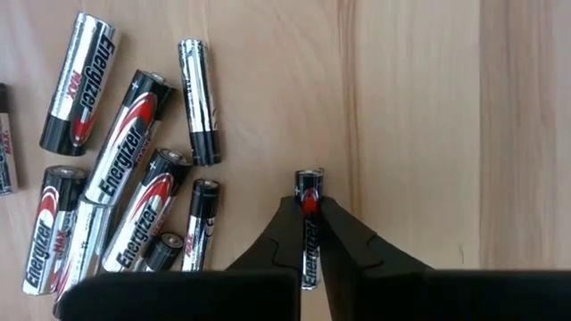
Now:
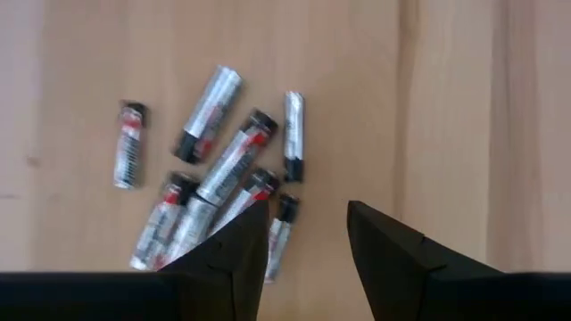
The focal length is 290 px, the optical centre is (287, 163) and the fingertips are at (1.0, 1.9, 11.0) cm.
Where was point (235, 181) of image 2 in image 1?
[128, 171]
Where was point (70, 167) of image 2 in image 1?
out of view
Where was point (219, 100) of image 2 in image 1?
[83, 66]
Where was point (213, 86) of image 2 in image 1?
[72, 46]
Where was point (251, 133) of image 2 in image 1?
[135, 107]
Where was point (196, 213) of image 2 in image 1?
[83, 219]
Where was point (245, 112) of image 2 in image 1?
[129, 76]
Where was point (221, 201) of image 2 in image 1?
[114, 199]
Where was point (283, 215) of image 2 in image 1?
[197, 210]
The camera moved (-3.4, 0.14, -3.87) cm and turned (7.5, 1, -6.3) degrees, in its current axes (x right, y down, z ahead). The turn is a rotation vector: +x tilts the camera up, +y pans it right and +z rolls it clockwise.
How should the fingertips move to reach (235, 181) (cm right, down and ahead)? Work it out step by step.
Match in image 1: (128, 171)
Lens distortion: small
Without the rotation = (128, 171) rotated by (-7.5, -1, 6.3) degrees = (118, 191)
Disparity in x = 118 - 235 = -117 px
Pixels from centre = 118 - 287 = -169 px
Depth = (focal length · move right - pixels from centre · move ahead) / disparity = (290 · (-3.4) - (-169) · (-3.87)) / (-117) = (-986 - 654.03) / (-117) = -1640.03 / (-117) = 14.0 cm
Right of the camera = (x - centre x) · depth / focal length = (235 - 287) · 14.0 / 290 = -2.5 cm
Down from the camera = (y - centre y) · depth / focal length = (181 - 163) · 14.0 / 290 = 0.9 cm
From the fingertips = (right, down, depth) - fingertips = (-2.5, 0.9, 14.0) - (1.0, 1.9, 11.0) = (-3.5, -1.0, 3.0) cm
Is that point where the fingertips would close? no
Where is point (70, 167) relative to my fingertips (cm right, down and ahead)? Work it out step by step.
Match in image 1: out of view, so can't triangulate
Depth ≈ 14.7 cm
Right of the camera ≈ -11.2 cm
Down from the camera ≈ 0.2 cm
From the fingertips = (right, down, depth) - fingertips = (-11.2, 0.2, 14.7) - (1.0, 1.9, 11.0) = (-12.2, -1.7, 3.7) cm
Is that point where the fingertips would close? no
